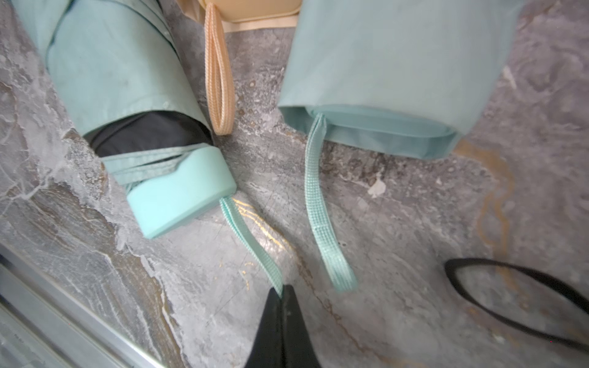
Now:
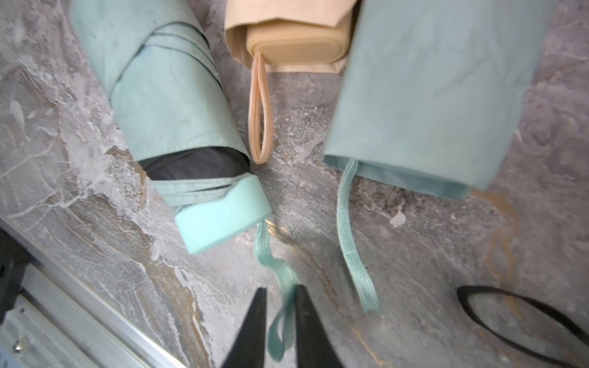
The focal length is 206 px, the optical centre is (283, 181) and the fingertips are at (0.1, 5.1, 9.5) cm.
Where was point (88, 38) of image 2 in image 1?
out of view
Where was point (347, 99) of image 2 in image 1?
[299, 34]
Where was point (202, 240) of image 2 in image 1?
[156, 221]
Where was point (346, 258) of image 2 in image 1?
[315, 233]
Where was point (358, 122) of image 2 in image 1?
[311, 59]
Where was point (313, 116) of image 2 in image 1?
[281, 79]
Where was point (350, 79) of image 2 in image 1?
[302, 10]
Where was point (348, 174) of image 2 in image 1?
[315, 136]
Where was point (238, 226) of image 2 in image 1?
[194, 202]
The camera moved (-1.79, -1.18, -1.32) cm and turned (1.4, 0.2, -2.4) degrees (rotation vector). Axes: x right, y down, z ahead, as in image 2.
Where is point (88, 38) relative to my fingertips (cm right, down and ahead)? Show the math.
In image 1: out of view, so can't triangulate
Estimated depth ≈ 11.7 cm
Right of the camera ≈ -11.1 cm
Down from the camera ≈ -7.6 cm
Offset = (right, down, depth) − fingertips = (-11.1, -7.6, 11.7) − (0.1, 5.1, 9.5) = (-11.2, -12.7, 2.2) cm
Between the fingers? no
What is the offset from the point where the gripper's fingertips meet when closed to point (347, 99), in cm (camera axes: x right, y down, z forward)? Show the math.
In image 1: (299, 34)
Lens distortion: small
Without the rotation = (299, 34) rotated by (-1.4, -0.2, 2.4) degrees = (304, 42)
Parallax in y = 42 − 99 = -57 px
Pixels from centre = 42 − 181 = -139 px
Depth = (focal length × move down − pixels from centre × move ahead) ÷ parallax = (206 × (-1.18) − (-139) × (-1.32)) ÷ (-57) = (-243.08 − 183.48) ÷ (-57) = -426.56 ÷ (-57) = 7.5 cm
Right of the camera ≈ 2.3 cm
Down from the camera ≈ -2.8 cm
Offset = (right, down, depth) − fingertips = (2.3, -2.8, 7.5) − (0.1, 5.1, 9.5) = (2.2, -7.9, -2.0) cm
Between the fingers? no
